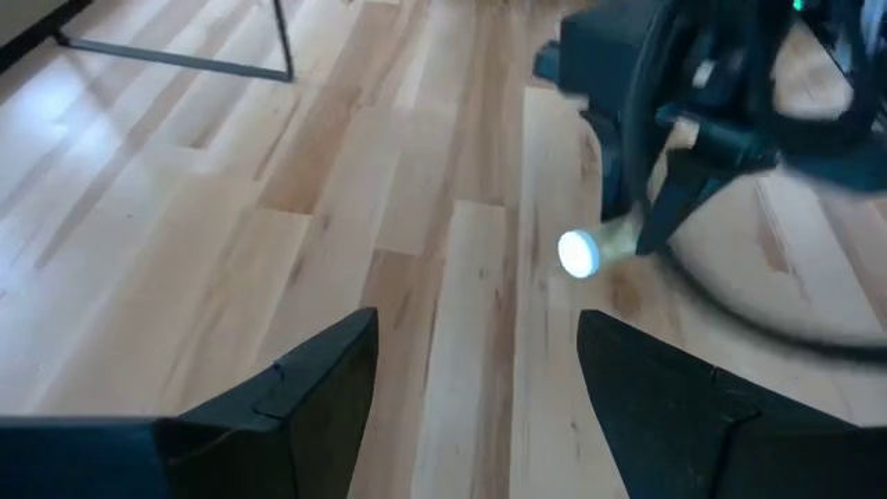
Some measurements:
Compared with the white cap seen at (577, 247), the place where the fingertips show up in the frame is lower.
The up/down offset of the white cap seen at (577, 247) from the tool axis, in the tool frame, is 3.0 centimeters down.
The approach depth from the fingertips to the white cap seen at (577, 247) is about 14.8 centimeters.
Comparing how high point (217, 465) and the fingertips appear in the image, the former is lower.
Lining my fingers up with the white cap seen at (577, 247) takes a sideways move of 6.5 centimeters to the right.
